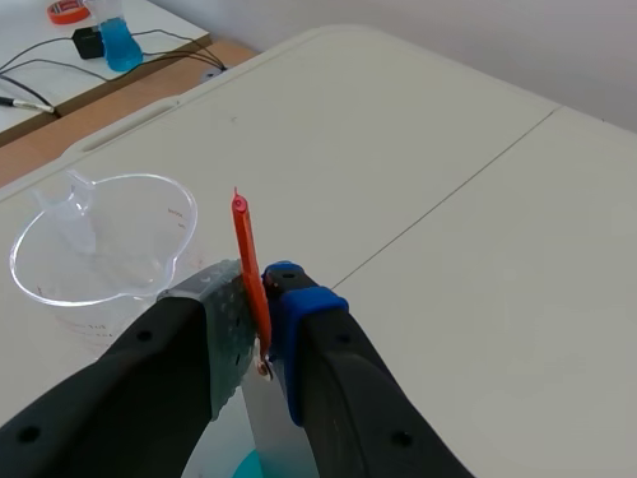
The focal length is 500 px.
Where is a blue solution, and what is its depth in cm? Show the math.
Position in the image: (122, 50)
Endpoints: (104, 52), (132, 38)
Span in the image = sqrt((132 - 104)^2 + (52 - 38)^2) = 31 px
True span ≈ 5.7 cm
Depth = focal length * true span / span in the image = 500 * 5.7 / 31 = 91.9 cm
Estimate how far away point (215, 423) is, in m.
0.272
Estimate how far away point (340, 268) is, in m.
0.336
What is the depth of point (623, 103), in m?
0.522
